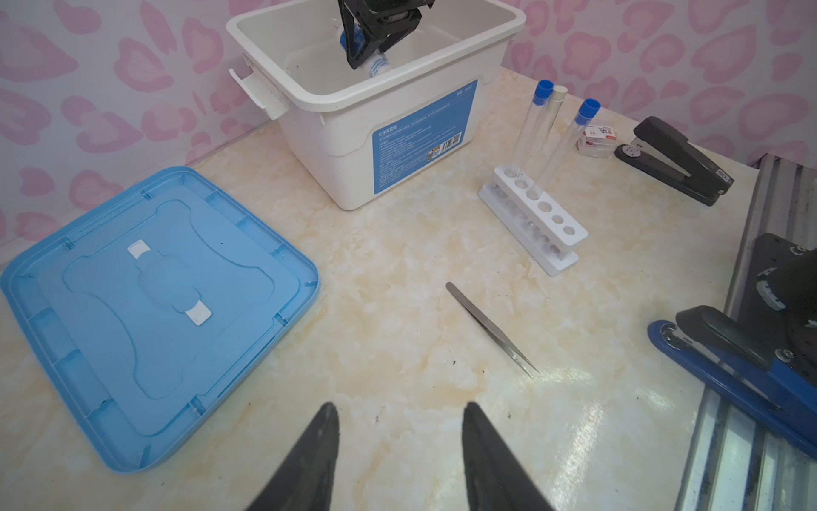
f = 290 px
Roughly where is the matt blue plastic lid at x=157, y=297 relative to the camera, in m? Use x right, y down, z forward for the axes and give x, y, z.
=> (-0.285, 0.047, 0.340)
